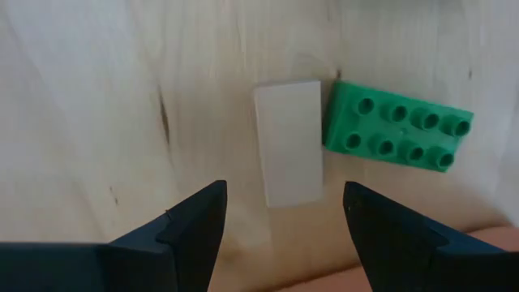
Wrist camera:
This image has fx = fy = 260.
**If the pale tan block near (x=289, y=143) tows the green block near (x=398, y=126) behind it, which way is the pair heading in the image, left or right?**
Left

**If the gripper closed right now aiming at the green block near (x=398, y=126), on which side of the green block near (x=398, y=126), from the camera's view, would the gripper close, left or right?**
Left

